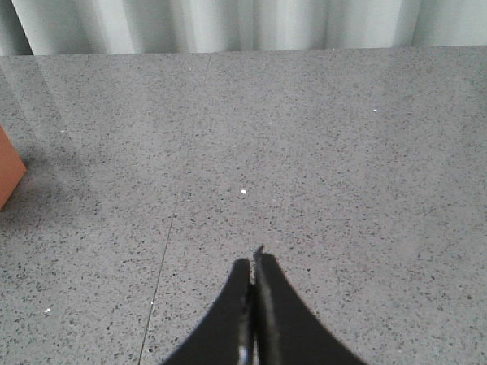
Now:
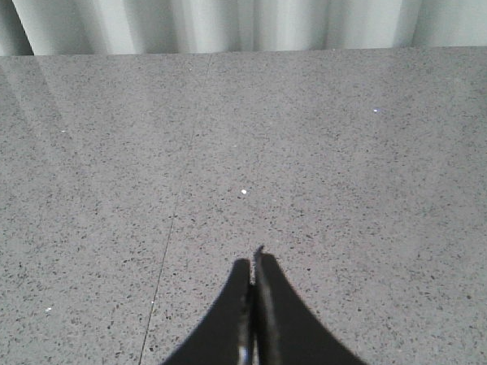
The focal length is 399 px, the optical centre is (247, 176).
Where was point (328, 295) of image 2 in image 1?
[327, 295]
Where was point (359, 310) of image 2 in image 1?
[359, 310]
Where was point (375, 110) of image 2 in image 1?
[375, 109]
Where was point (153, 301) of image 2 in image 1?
[152, 301]
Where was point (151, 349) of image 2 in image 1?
[151, 350]
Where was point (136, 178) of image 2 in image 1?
[135, 178]
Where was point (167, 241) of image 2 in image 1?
[166, 241]
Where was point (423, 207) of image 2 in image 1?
[423, 207]
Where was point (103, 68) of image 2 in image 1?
[103, 68]
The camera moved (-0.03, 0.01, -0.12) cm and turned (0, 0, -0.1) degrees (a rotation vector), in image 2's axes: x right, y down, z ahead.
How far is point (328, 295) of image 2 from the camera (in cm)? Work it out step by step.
In image 1: (327, 295)
Lens distortion: small
Corrected for the turn = (327, 295) rotated by (0, 0, 0.1) degrees = (327, 295)
Parallax in x = 327 - 328 = -1 px, too small to triangulate
Estimated depth ≈ 30.5 cm
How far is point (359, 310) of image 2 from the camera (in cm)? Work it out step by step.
In image 1: (359, 310)
Lens distortion: small
Corrected for the turn = (359, 310) rotated by (0, 0, 0.1) degrees = (359, 310)
Parallax in x = 359 - 359 = 0 px, too small to triangulate
Estimated depth ≈ 29.6 cm
